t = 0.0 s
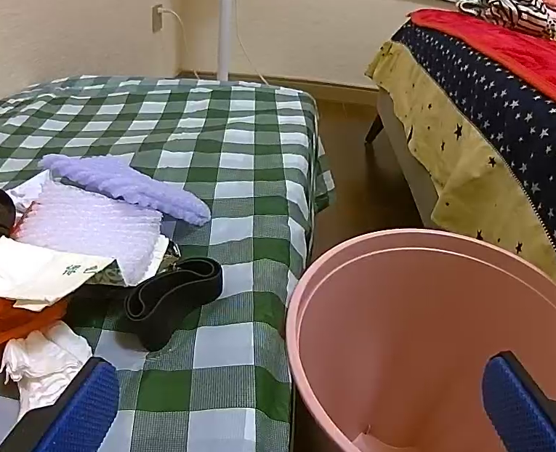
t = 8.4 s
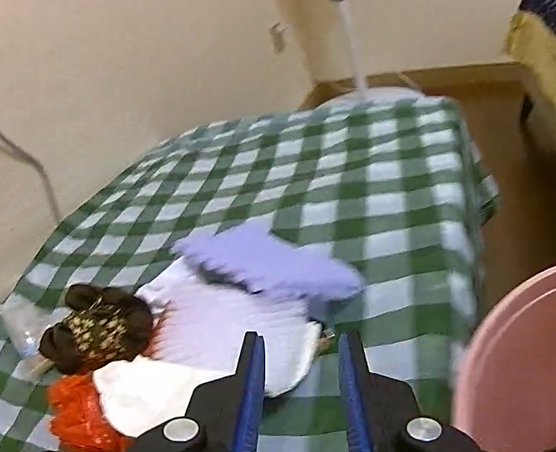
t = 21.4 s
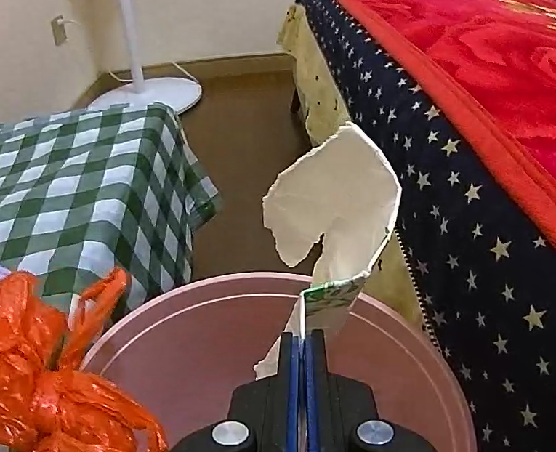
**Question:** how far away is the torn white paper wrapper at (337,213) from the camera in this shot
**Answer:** The estimated depth of the torn white paper wrapper at (337,213) from the camera is 16.5 cm.

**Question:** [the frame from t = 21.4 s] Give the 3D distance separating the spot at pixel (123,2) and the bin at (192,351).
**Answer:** The spot at pixel (123,2) and the bin at (192,351) sit about 121.9 cm from each other.

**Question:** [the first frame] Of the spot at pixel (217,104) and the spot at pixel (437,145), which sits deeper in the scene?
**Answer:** Comparing how far the spot at pixel (217,104) and the spot at pixel (437,145) are from the camera, the farther is the spot at pixel (437,145).

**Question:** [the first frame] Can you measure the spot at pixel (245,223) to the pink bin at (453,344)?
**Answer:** A straight line from the spot at pixel (245,223) to the pink bin at (453,344) would be 23.2 cm long.

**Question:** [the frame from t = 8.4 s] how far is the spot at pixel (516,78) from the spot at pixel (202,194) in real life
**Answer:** Measured in 3D, the distance from the spot at pixel (202,194) to the spot at pixel (516,78) is 140.4 cm.

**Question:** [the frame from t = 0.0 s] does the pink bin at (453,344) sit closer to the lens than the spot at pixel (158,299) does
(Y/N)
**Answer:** N.

